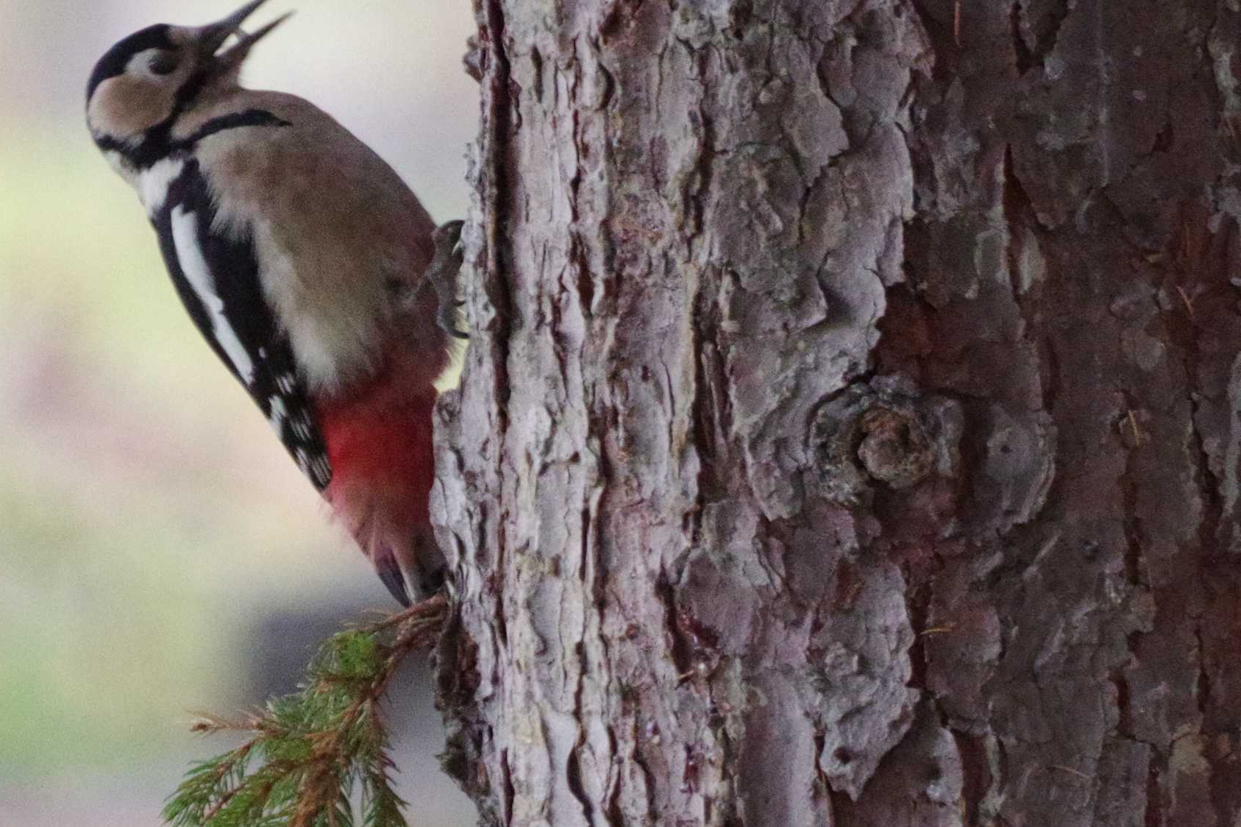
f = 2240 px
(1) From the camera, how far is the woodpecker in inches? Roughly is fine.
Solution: 28 inches
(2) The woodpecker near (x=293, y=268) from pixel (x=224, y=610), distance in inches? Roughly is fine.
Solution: 12 inches
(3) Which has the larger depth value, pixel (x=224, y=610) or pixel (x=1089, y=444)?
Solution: pixel (x=224, y=610)
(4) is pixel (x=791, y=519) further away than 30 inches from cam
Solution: no
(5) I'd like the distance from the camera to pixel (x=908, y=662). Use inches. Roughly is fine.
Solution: 19 inches
